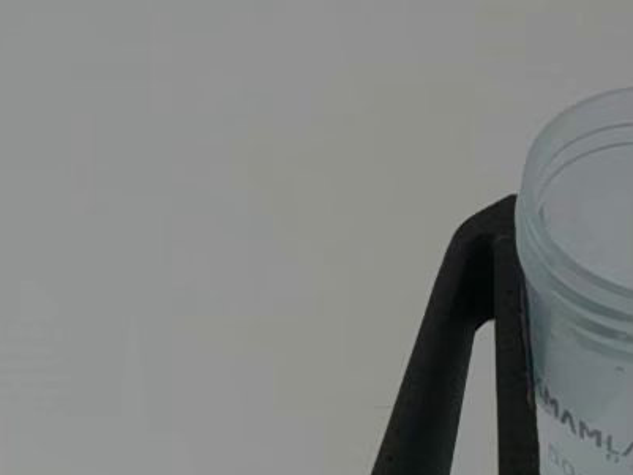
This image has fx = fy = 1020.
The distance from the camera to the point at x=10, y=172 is 0.391 m.
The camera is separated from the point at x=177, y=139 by 0.386 m.
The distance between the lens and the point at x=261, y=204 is 0.379 m.
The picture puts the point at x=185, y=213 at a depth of 0.381 m.
